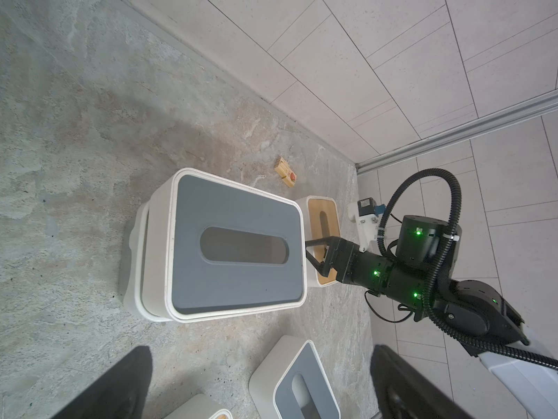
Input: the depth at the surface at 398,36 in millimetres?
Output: roughly 448 mm
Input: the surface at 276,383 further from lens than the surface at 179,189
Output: yep
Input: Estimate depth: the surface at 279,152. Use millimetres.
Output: roughly 542 mm
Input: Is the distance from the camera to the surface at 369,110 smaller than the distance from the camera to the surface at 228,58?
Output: nope
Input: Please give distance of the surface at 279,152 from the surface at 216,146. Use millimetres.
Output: roughly 170 mm
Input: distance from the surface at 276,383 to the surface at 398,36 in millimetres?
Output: roughly 587 mm
